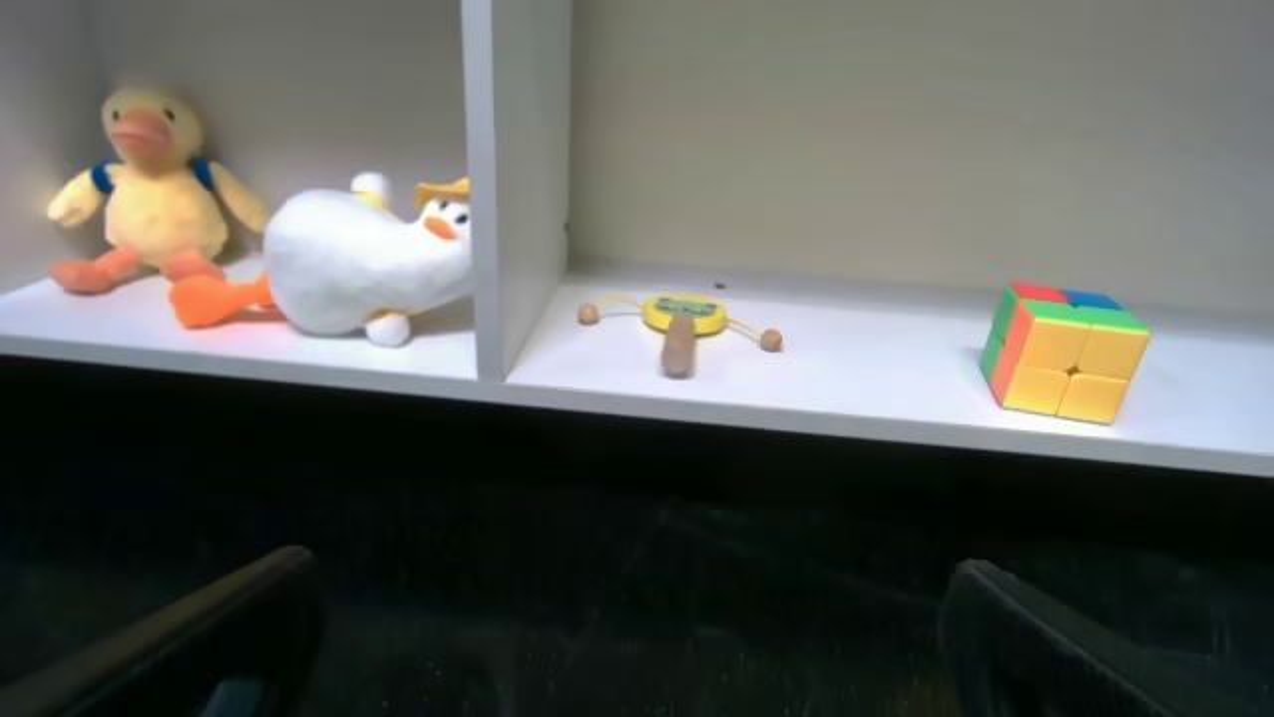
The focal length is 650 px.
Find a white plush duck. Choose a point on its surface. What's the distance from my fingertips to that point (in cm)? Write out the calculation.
Where the fingertips would meet: pixel (635, 565), depth ≈ 9.9 cm
White plush duck: pixel (365, 267), depth ≈ 31.9 cm
Ahead = object depth − fingertip depth = 31.9 − 9.9 = 22.0 cm
Right of the fingertips ≈ -13.2 cm
Down from the fingertips ≈ -7.8 cm
Distance = √(ahead² + right² + down²) = √(22.0² + (-13.2)² + (-7.8)²) = 26.8 cm
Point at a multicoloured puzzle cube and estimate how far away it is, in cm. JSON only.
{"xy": [1067, 341], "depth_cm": 28.5}
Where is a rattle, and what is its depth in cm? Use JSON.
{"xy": [687, 317], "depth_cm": 37.1}
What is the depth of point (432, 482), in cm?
39.3
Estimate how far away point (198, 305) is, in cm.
34.9
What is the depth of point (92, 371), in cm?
49.3
